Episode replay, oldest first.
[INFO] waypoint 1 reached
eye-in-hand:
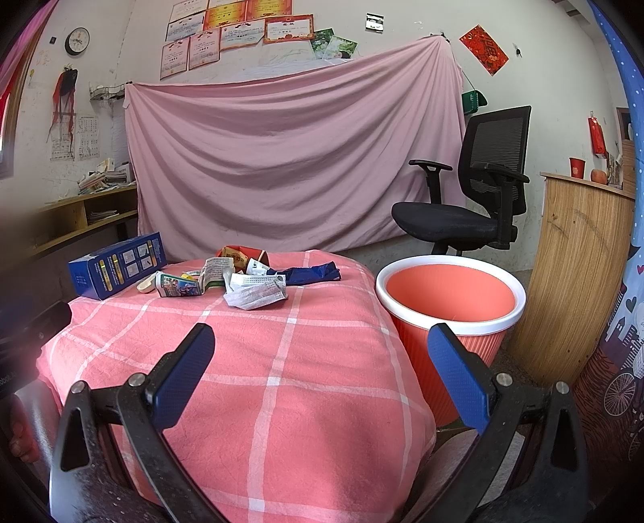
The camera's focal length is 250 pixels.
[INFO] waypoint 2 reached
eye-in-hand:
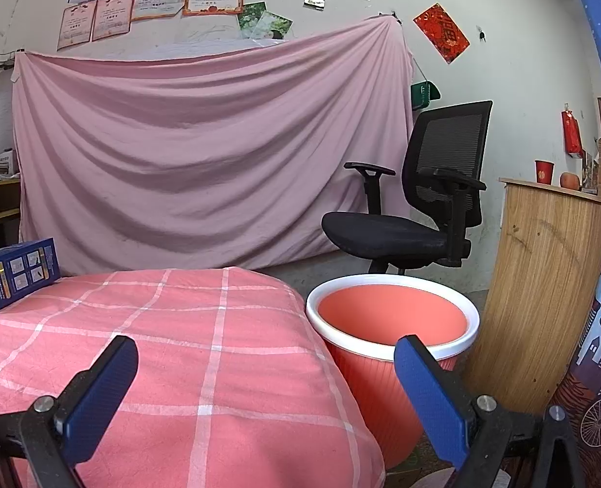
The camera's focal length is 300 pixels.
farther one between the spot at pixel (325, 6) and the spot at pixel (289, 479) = The spot at pixel (325, 6)
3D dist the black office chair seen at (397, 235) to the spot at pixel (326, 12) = 112 cm
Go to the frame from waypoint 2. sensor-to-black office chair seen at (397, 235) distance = 82 cm
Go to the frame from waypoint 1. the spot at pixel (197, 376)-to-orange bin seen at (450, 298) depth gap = 39 cm
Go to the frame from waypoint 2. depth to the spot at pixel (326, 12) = 111 cm
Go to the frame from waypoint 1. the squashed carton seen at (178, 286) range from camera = 30 cm
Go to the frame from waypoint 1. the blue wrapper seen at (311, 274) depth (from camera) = 37 cm
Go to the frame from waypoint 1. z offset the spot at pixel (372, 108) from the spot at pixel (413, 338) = 72 cm
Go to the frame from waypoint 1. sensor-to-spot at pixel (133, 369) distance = 16 cm
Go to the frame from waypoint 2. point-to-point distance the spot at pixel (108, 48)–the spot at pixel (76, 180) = 64 cm
